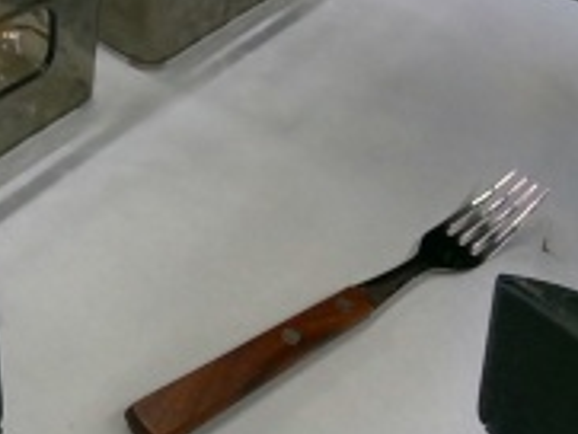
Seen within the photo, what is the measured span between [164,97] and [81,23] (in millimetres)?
63

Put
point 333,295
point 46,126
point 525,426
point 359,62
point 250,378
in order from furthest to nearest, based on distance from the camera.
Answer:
point 359,62 → point 46,126 → point 333,295 → point 250,378 → point 525,426

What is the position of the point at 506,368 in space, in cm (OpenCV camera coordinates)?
(2.9, 2.1, 9.9)

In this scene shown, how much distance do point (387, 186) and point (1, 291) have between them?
0.17 metres

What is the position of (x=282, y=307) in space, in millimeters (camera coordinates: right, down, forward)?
(-3, 33, 253)

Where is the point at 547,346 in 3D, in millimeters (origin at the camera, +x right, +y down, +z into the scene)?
(32, 16, 91)

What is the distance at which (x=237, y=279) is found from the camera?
0.846 ft

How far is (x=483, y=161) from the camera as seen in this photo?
0.35 meters

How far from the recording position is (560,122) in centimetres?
39.4

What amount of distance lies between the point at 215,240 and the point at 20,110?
93 millimetres

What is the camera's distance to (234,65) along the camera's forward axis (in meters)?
0.36

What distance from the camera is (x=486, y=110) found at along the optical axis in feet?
1.27

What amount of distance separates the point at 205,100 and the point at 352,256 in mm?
109

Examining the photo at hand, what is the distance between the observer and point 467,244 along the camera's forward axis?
30.3 centimetres

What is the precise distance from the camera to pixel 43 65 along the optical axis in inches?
10.48

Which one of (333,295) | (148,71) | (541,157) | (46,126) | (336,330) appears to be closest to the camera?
(336,330)

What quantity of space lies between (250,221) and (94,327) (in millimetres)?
82

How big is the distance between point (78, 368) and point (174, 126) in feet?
0.44

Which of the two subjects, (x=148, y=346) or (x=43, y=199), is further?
(x=43, y=199)

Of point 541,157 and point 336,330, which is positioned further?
point 541,157

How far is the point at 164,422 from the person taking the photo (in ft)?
0.65

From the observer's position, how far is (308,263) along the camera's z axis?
0.27 m

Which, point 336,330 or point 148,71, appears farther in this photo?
point 148,71
